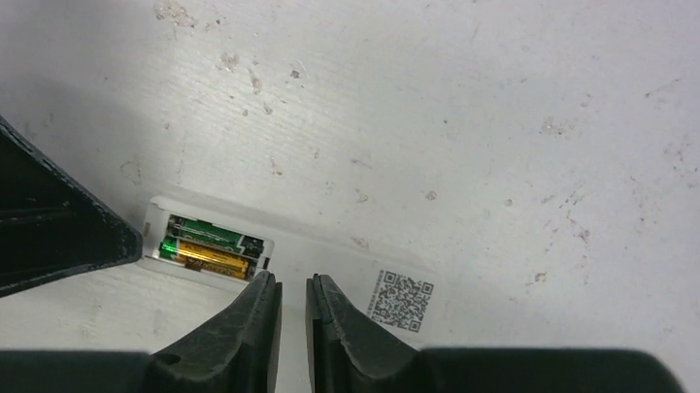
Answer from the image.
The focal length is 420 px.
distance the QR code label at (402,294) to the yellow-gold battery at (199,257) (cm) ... 9.9
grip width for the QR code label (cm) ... 2.7
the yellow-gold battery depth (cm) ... 19.9
